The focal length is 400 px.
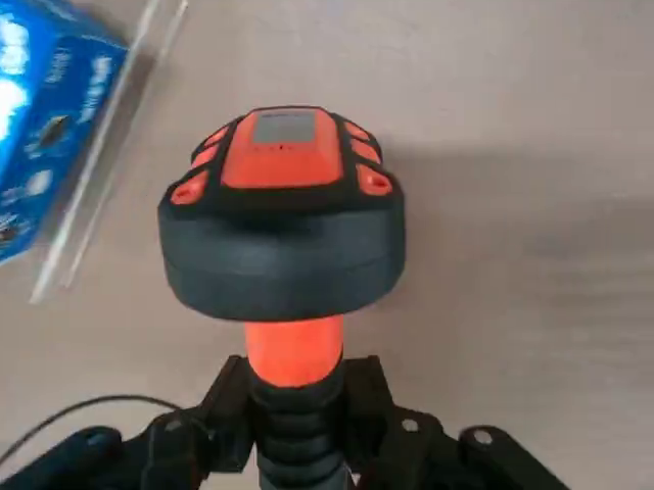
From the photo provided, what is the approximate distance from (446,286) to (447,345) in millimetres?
54

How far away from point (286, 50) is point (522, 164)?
0.176 metres

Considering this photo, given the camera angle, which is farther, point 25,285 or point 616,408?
point 25,285

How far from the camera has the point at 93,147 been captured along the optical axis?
0.284 meters

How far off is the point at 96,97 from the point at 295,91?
126 millimetres

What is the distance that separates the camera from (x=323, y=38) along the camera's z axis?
25.5 cm

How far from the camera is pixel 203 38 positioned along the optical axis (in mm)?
264

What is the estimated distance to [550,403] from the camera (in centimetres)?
33.2

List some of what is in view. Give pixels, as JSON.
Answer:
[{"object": "scanner", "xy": [281, 221]}]

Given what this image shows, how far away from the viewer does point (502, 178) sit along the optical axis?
0.272 metres

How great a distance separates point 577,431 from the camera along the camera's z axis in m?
0.339

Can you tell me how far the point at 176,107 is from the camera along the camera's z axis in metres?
0.283

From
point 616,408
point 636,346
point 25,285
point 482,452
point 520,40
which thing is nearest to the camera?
point 482,452

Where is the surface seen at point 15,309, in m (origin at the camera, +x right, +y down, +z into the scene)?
(-0.297, 0.057, 0.370)

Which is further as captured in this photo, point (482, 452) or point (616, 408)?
point (616, 408)

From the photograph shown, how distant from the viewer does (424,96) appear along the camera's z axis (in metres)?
0.260

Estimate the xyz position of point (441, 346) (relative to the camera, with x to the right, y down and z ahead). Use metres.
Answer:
(0.092, 0.080, 0.326)

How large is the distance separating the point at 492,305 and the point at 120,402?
1.205ft
